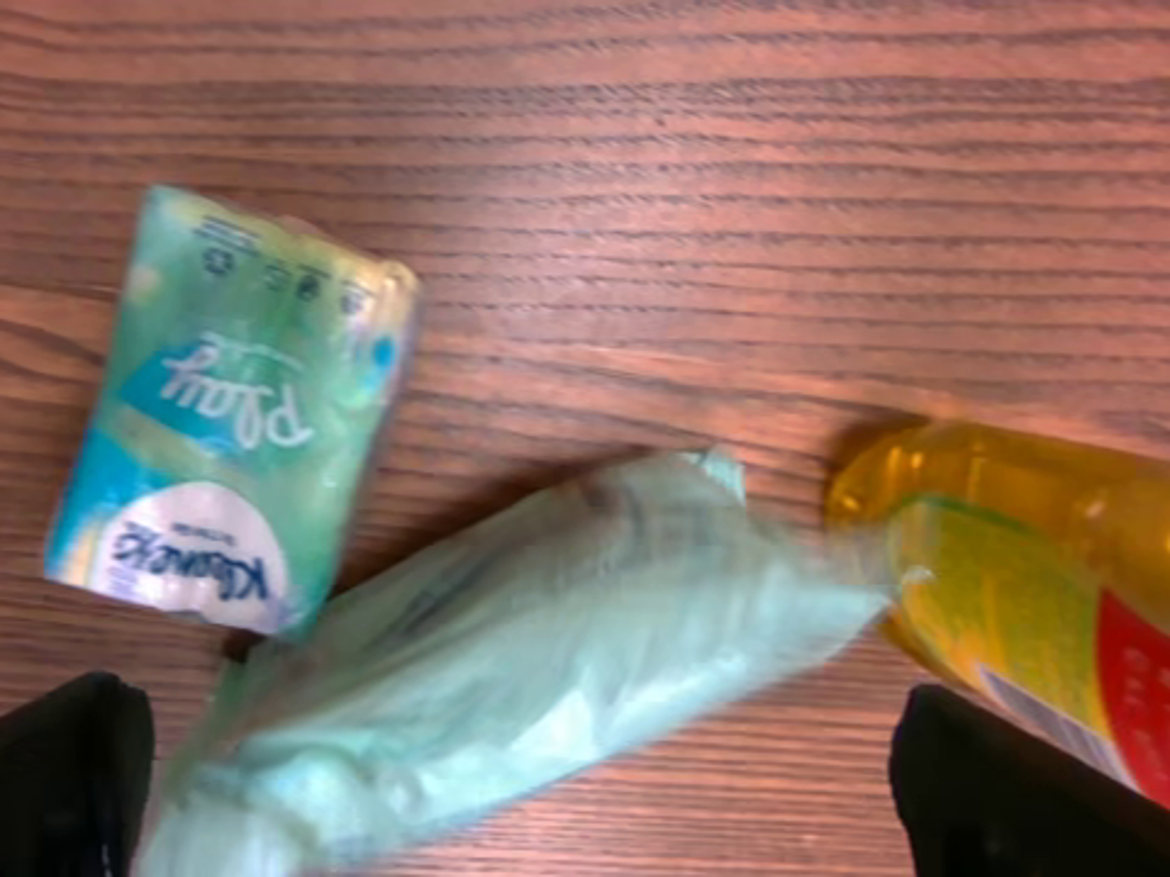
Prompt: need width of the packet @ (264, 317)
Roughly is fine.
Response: 2 inches

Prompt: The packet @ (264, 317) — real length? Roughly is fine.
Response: 3 inches

